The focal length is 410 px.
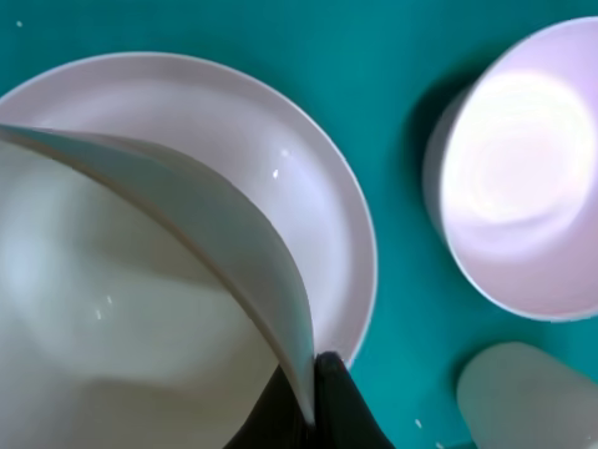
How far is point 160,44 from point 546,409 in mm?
225

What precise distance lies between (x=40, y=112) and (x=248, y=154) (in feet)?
0.268

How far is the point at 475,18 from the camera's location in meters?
0.184

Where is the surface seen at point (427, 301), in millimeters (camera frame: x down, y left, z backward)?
(41, -69, -213)

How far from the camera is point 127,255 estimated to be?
121 millimetres

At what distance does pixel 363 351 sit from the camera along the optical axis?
215mm

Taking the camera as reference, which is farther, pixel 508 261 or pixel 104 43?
pixel 508 261

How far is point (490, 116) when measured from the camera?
0.189 meters

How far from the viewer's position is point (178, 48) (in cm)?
17.5

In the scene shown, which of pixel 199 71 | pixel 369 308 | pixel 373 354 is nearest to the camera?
pixel 199 71

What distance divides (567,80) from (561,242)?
7.9 centimetres

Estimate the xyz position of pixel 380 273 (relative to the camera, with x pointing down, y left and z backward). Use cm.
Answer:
(2.5, -4.2, -20.7)

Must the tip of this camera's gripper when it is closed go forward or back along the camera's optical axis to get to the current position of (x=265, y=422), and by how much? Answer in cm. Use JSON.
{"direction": "back", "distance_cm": 3.4}

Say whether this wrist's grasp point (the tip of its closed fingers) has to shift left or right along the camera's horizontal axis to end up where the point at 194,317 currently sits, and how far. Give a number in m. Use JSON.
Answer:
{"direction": "left", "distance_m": 0.035}

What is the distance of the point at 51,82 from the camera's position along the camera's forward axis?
155mm

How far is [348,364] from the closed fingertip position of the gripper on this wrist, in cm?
10.3

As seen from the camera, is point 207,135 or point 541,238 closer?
point 207,135

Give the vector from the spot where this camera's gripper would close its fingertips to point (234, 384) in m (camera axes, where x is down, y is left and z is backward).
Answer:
(0.018, 0.023, -0.036)

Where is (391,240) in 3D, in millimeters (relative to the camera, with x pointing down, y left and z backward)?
(8, -47, -203)

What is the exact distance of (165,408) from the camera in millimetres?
129

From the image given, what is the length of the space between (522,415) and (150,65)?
211mm

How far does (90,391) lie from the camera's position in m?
0.126

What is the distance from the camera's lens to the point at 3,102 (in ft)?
0.505

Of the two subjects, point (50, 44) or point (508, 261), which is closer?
point (50, 44)

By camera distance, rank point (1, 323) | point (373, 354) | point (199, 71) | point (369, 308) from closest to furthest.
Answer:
point (1, 323), point (199, 71), point (369, 308), point (373, 354)

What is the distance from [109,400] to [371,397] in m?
0.144

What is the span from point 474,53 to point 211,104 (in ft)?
0.408
